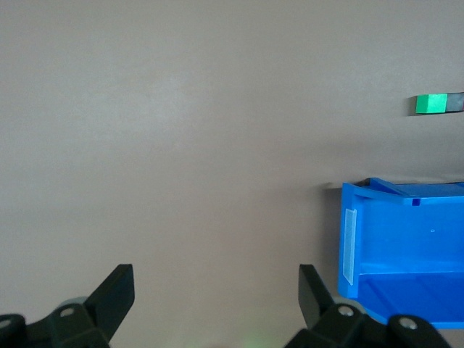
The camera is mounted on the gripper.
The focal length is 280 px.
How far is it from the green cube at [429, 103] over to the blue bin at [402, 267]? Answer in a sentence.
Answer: Measured in 3D, the distance from the green cube at [429, 103] to the blue bin at [402, 267] is 35.7 centimetres.
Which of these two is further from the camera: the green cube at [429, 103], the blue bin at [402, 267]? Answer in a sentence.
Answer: Between the green cube at [429, 103] and the blue bin at [402, 267], the object deeper in the scene is the blue bin.
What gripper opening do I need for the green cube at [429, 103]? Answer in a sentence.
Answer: The physical width of the green cube at [429, 103] comes out to 3.4 centimetres.
